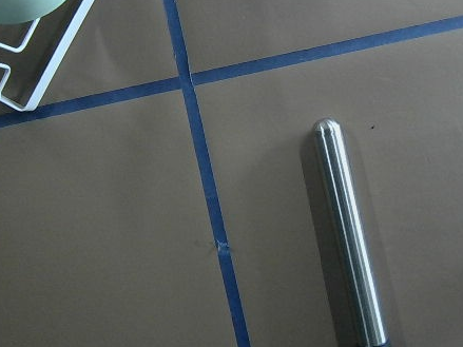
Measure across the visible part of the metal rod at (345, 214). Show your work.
True size: about 17.3 cm
Opposite edges: (325, 120), (373, 346)
Apparent size = sqrt((373 - 325)^2 + (346 - 120)^2) = 231 px
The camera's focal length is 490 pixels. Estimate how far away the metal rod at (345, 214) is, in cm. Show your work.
Depth = focal length * true size / apparent size = 490 * 17.3 / 231 = 36.7 cm
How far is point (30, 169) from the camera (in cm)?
38.1
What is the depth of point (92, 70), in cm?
38.3
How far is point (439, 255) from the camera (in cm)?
38.8
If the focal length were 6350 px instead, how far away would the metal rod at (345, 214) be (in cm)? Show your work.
Depth = focal length * true size / apparent size = 6350 * 17.3 / 231 = 475.6 cm
